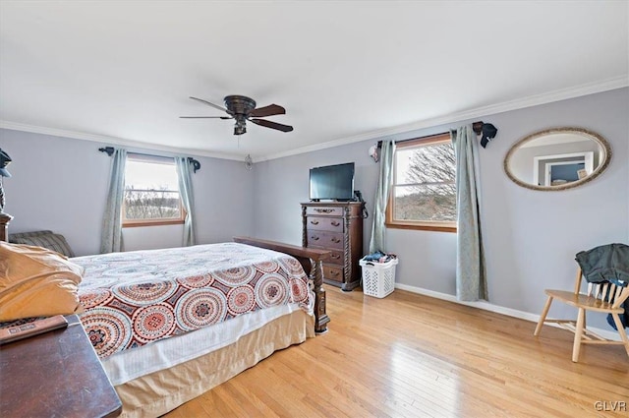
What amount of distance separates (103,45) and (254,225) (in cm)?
445

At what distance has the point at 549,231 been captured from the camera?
2.59 meters

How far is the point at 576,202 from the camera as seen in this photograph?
2.47 meters

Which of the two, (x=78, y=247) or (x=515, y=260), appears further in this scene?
(x=78, y=247)

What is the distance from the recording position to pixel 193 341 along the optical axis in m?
1.66

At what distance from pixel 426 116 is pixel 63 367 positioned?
3.53 m

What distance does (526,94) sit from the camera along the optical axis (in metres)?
2.55

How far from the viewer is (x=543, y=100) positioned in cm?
257

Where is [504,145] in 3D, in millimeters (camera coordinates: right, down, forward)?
(2079, -698, 2826)

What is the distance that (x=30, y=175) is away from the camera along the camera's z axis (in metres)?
3.42

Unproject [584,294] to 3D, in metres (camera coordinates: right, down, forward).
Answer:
(2.45, 0.78, 2.35)

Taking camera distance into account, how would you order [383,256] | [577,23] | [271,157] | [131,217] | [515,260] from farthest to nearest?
[271,157] > [131,217] > [383,256] > [515,260] > [577,23]

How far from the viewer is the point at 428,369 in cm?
193

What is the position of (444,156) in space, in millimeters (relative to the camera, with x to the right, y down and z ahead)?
(1681, -673, 3338)

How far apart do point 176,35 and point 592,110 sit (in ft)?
11.5

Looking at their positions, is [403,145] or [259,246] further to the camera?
[403,145]

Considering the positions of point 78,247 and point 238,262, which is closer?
point 238,262

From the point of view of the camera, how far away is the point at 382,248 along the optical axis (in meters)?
3.71

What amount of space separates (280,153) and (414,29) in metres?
3.88

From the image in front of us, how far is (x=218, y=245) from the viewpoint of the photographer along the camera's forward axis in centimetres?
304

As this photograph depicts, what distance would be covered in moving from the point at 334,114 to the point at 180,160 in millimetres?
3153

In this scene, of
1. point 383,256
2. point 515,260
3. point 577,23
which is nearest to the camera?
point 577,23

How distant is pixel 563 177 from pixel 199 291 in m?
3.44
